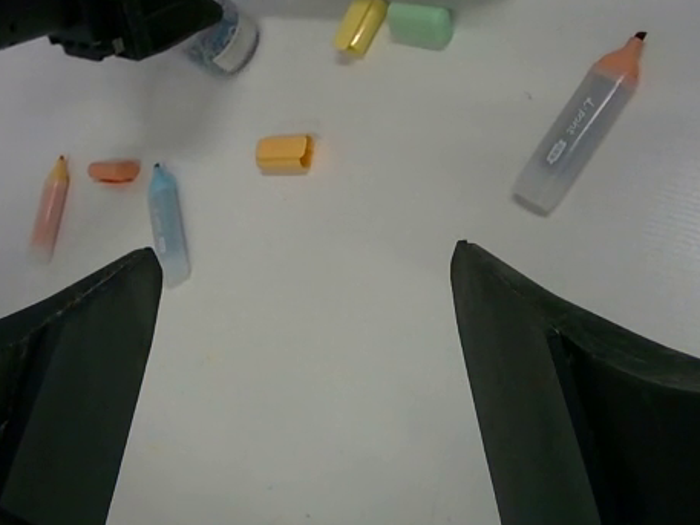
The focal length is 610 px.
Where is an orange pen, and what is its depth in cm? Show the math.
Position in the image: (55, 184)
Edge pixels: (39, 260), (62, 157)
Apparent span = sqrt((62 - 39)^2 + (260 - 157)^2) = 106 px
Physical span: about 9.5 cm
Depth = focal length * physical span / apparent span = 610 * 9.5 / 106 = 54.7 cm
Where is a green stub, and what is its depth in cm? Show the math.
Position in the image: (423, 26)
Edge pixels: (386, 22), (453, 30)
Apparent span = sqrt((453 - 386)^2 + (30 - 22)^2) = 67 px
Physical span: about 4.4 cm
Depth = focal length * physical span / apparent span = 610 * 4.4 / 67 = 40.1 cm
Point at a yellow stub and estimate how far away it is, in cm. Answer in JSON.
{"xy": [365, 14], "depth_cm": 40.1}
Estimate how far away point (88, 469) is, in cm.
10.4
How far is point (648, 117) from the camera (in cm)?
29.5
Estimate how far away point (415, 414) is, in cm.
31.0
